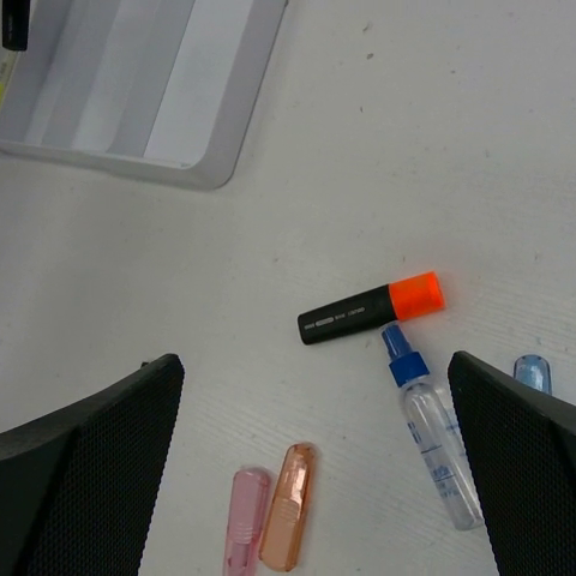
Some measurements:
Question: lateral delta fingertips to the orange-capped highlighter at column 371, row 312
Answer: I'd say 3.6cm right.

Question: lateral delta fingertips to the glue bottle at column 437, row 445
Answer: I'd say 7.2cm right.

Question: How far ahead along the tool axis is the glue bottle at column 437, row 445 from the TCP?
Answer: 3.0cm in the pointing direction.

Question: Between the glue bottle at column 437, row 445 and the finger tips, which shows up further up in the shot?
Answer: The finger tips are further up in the shot.

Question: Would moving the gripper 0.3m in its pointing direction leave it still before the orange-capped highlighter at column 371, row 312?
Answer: no

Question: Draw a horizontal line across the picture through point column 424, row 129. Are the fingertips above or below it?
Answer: In the picture, the fingertips are below point column 424, row 129.

